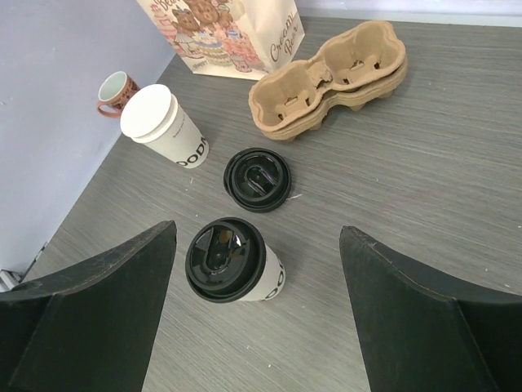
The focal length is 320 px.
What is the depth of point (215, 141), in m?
0.551
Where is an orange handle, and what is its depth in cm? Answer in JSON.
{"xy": [112, 114], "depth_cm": 62.8}
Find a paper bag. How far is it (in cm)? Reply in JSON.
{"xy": [232, 38], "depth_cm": 49.8}
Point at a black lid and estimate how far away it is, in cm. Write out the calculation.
Location: (256, 177)
Edges: (223, 180), (290, 180)
Size in pixels = 290 - 223 = 67 px
Actual size ≈ 9.4 cm
Depth = focal length · actual size / size in pixels = 320 · 9.4 / 67 = 44.9 cm
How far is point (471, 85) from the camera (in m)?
0.411
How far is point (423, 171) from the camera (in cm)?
39.3
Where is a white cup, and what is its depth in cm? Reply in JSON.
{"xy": [155, 120], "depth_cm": 43.6}
